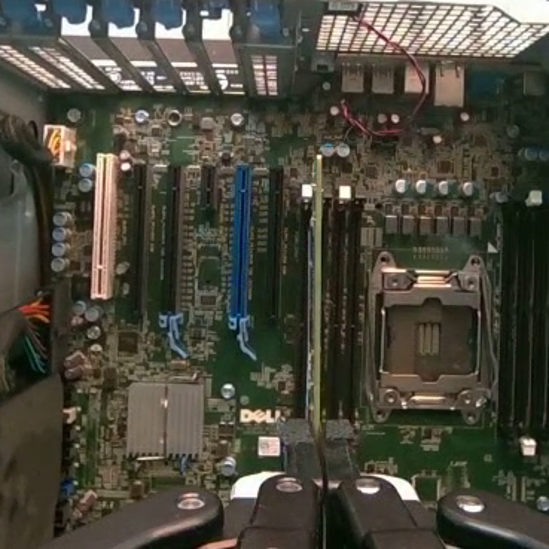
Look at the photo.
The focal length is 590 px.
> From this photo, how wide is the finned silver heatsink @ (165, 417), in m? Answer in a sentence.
The finned silver heatsink @ (165, 417) is roughly 0.044 metres across.
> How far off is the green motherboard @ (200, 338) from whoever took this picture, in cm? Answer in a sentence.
Seen from the camera, the green motherboard @ (200, 338) lies at a depth of 35.6 centimetres.
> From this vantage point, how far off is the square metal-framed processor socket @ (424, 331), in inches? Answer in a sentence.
The camera is separated from the square metal-framed processor socket @ (424, 331) by 14.0 inches.
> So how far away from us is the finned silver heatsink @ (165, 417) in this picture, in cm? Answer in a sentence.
Looking through the camera, the finned silver heatsink @ (165, 417) is about 34.7 centimetres away.
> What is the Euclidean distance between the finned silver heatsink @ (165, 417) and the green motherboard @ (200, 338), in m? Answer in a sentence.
The finned silver heatsink @ (165, 417) and the green motherboard @ (200, 338) sit about 0.050 metres from each other.
